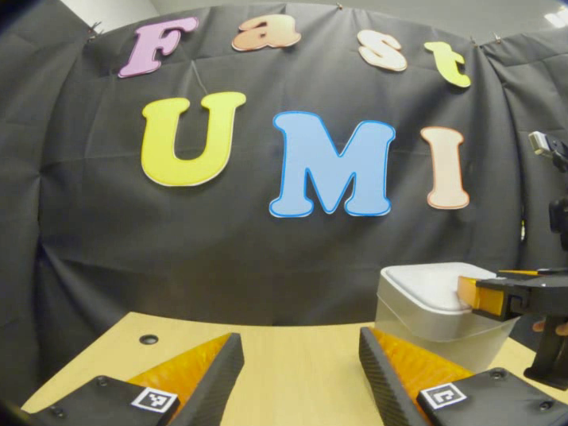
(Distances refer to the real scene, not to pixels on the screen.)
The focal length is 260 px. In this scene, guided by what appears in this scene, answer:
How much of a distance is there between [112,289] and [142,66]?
2.918 feet

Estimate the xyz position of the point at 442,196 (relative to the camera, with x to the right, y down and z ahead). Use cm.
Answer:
(49.1, -6.3, 68.1)

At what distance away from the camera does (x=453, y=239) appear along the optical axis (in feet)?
2.333

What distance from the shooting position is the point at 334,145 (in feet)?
2.231

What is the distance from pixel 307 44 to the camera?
64.4 cm

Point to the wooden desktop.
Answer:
(282, 406)

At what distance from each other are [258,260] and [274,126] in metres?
0.420

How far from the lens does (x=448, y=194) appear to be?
68.1 centimetres

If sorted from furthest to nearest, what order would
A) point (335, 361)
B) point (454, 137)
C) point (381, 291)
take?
point (454, 137), point (335, 361), point (381, 291)

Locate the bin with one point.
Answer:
(437,311)

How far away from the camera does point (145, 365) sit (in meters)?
0.445

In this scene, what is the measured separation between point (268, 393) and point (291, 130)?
0.718m

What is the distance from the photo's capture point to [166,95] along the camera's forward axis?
65.3 cm

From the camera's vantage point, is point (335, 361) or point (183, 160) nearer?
point (335, 361)

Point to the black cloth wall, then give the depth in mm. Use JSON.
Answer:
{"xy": [266, 247], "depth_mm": 690}

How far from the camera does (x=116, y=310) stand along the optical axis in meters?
0.695

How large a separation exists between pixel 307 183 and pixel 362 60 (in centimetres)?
51.6

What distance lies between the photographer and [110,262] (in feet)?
2.214

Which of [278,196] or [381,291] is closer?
[381,291]

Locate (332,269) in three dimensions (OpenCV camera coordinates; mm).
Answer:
(139, 185, 704)
